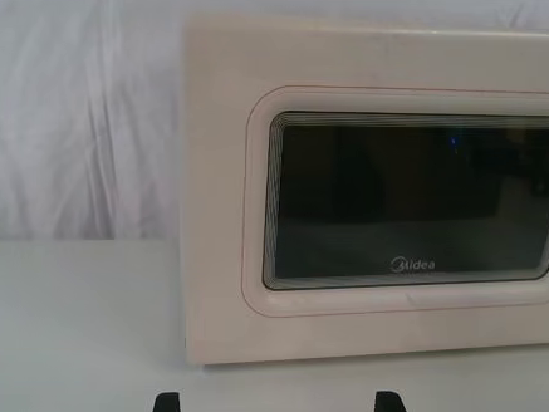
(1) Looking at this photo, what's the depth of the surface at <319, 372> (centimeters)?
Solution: approx. 38.5 centimeters
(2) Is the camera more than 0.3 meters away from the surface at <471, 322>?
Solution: yes
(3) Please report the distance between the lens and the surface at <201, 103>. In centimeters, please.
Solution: approx. 29.4 centimeters
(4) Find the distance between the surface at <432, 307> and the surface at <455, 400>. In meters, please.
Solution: approx. 0.069 meters
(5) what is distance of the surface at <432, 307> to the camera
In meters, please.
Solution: approx. 0.385 meters
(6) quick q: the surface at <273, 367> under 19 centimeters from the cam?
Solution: no
